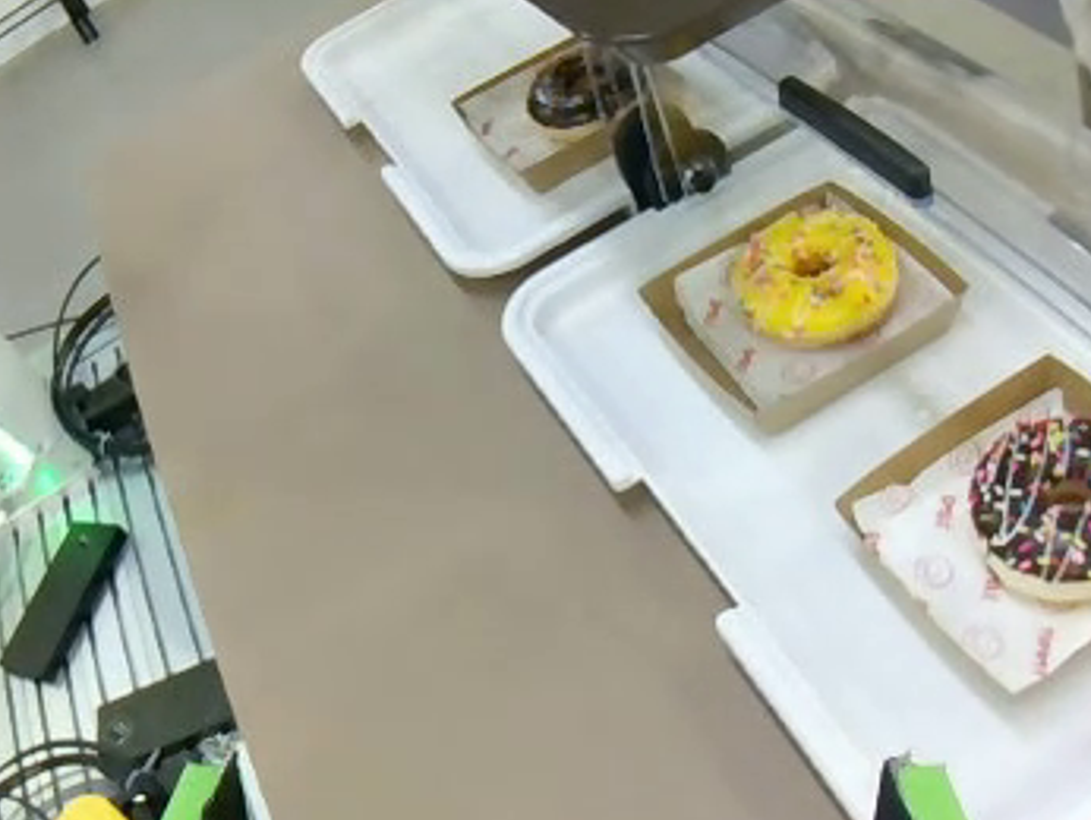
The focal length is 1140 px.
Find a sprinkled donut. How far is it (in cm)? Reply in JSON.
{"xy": [1070, 509], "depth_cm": 46.8}
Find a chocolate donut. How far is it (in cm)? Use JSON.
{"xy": [581, 89], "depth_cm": 81.6}
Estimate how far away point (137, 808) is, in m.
0.745
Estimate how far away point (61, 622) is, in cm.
89.7
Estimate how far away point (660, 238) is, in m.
0.699
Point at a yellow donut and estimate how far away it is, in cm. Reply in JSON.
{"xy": [818, 272], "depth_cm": 62.4}
